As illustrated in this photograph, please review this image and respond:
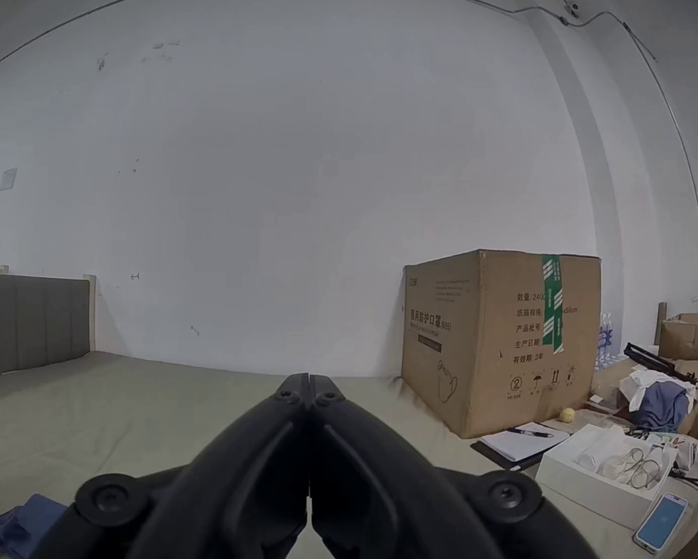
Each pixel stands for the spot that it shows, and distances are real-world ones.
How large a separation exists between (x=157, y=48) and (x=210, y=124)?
0.834m

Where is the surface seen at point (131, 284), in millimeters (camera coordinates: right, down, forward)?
(-1022, 41, 1097)

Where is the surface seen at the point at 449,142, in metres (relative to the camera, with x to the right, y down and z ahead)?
(0.553, -0.708, 1.363)

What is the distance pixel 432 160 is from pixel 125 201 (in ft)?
5.174

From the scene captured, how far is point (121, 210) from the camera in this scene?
1092mm

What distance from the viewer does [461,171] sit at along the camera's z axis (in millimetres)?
1365

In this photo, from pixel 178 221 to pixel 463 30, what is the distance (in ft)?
7.383

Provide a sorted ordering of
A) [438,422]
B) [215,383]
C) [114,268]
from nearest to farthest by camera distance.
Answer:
1. [438,422]
2. [215,383]
3. [114,268]

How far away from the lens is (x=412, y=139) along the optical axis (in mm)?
1331

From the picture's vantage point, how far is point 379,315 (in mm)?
1276

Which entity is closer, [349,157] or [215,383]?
[215,383]

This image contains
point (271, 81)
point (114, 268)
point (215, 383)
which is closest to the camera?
point (215, 383)

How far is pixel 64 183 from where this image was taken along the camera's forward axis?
101.6 cm

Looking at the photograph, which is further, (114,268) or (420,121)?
(420,121)

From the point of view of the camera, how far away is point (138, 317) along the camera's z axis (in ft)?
3.607

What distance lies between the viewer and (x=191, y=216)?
115.5cm

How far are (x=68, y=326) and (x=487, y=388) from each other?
1.590 meters

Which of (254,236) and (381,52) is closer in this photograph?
(254,236)

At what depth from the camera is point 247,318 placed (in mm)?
1185

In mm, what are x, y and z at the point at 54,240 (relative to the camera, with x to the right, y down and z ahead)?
(-1620, -185, 1004)

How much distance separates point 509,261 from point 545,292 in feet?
0.531

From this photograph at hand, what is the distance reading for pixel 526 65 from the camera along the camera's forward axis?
150.9cm

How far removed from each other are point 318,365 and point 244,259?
1.867 ft
